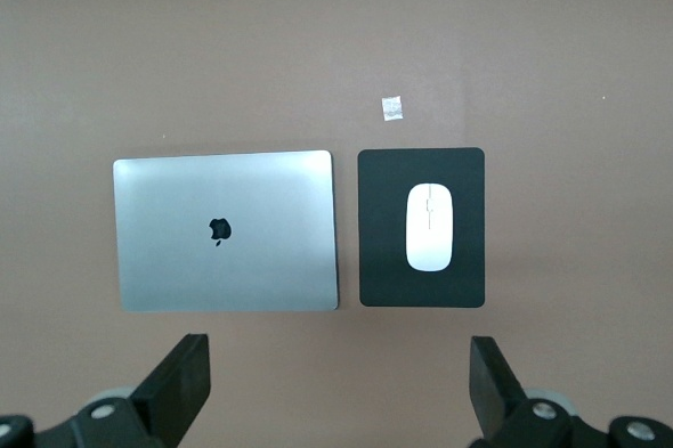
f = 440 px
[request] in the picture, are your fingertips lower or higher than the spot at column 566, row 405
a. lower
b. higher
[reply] b.
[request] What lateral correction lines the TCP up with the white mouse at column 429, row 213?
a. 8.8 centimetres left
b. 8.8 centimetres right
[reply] b.
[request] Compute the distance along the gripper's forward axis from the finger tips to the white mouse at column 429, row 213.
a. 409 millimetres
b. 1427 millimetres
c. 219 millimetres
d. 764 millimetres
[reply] a.
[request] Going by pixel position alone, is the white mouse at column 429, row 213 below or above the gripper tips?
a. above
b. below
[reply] a.
